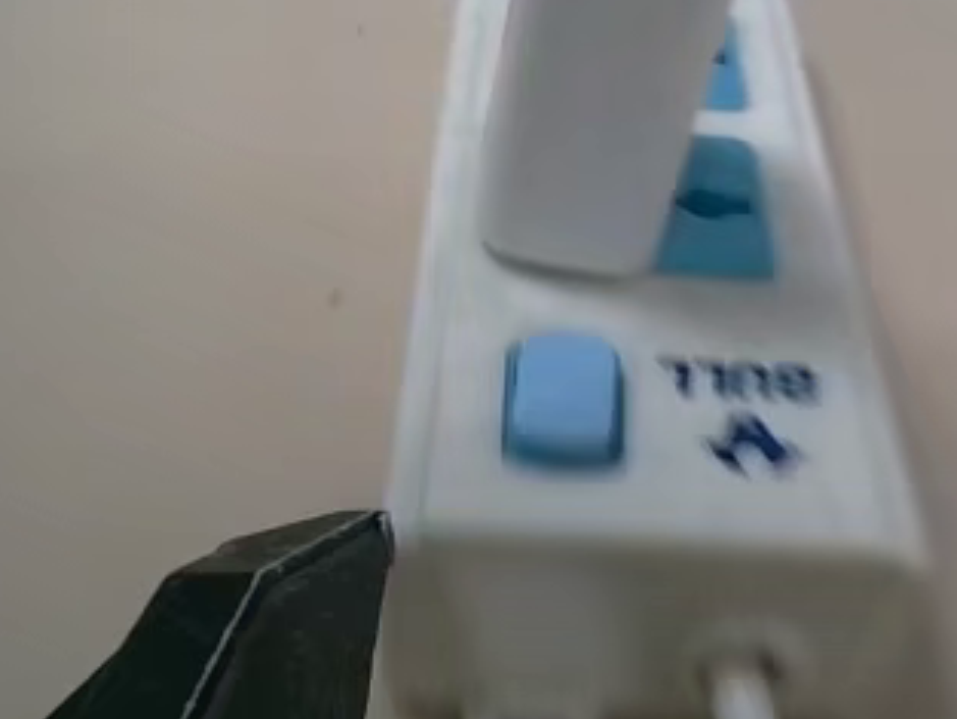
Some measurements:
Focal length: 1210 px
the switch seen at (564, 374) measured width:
1.2cm.
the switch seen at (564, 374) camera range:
13.1cm.
